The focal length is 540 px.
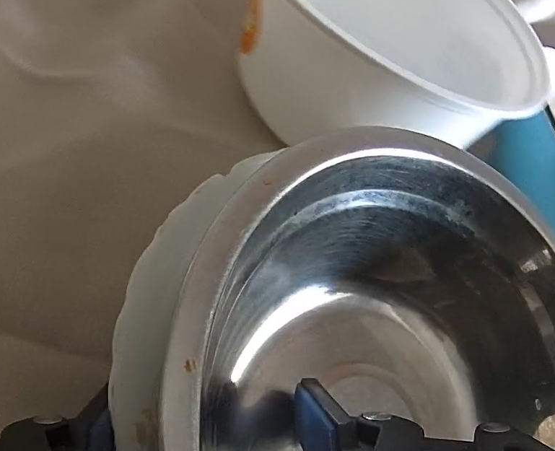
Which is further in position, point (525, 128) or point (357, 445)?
point (525, 128)

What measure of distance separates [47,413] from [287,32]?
154mm

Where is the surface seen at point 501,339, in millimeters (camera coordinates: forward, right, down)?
(175, 79, 38)

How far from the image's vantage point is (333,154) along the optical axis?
0.435 feet

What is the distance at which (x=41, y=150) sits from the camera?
194mm

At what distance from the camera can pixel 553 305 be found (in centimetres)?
16.5

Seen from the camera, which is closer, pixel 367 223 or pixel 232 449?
pixel 232 449

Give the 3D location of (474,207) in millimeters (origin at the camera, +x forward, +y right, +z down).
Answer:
(162, 62, -6)

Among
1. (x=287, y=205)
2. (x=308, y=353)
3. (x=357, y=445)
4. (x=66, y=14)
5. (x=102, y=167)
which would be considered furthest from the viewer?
(x=66, y=14)

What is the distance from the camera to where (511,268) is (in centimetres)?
16.9

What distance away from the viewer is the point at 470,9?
0.25m

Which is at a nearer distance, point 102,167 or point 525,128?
point 102,167

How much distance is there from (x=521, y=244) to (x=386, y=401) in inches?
2.65

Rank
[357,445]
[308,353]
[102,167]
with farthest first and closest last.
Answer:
[102,167] > [308,353] > [357,445]

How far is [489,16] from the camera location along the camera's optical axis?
0.24m

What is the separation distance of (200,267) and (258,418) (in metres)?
0.06

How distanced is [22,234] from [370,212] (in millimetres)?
119

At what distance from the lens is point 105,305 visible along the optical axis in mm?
178

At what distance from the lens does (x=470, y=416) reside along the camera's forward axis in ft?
0.57

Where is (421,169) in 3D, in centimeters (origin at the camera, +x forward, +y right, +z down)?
(15.1, 4.1, -1.6)

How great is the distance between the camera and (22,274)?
17.0cm

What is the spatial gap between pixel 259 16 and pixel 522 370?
0.16 meters

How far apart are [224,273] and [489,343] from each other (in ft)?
0.38
